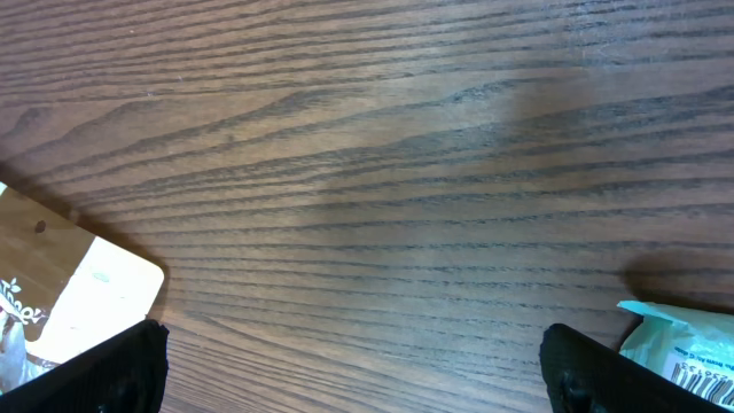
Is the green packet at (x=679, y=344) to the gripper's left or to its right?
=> Right.
